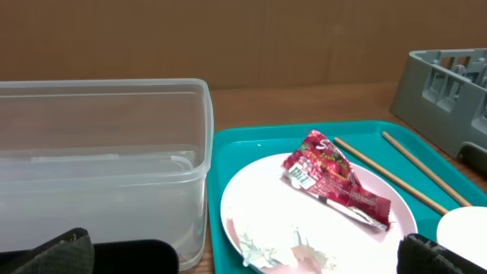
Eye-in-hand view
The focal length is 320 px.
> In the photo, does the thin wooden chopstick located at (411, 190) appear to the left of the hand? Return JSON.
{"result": false}
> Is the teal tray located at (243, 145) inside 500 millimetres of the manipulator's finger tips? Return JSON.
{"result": true}
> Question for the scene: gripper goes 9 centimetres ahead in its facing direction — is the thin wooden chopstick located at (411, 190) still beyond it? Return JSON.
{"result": true}
